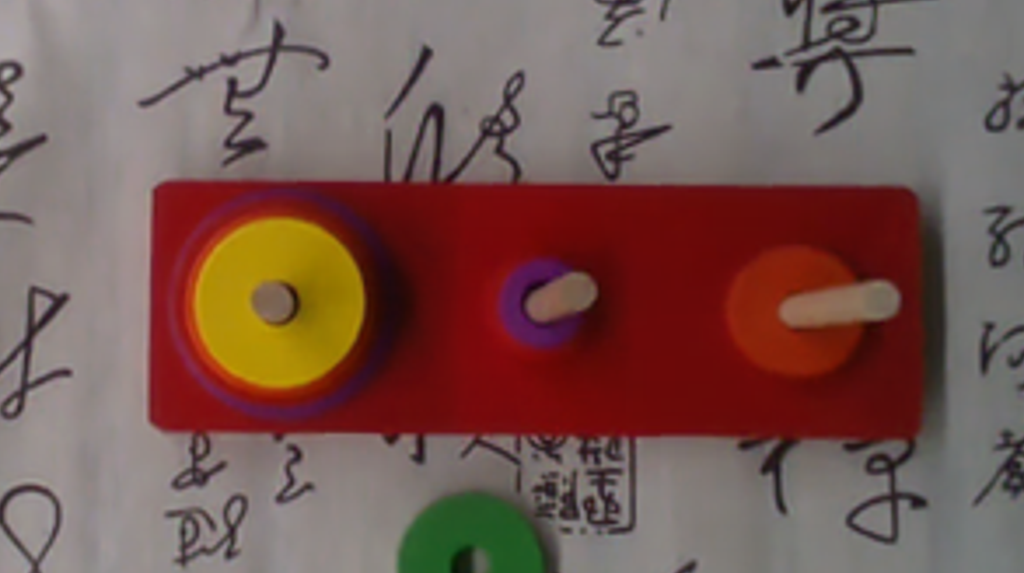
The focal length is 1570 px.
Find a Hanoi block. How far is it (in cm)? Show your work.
Position in the image: (337, 316)
Edge pixels: (537, 432), (539, 188)
Apparent size = sqrt((539 - 537)^2 + (432 - 188)^2) = 244 px
Physical size ≈ 5.7 cm
Depth = focal length * physical size / apparent size = 1570 * 5.7 / 244 = 36.7 cm
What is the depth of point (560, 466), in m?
0.377
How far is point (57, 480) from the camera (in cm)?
37.5
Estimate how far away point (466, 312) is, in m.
0.369
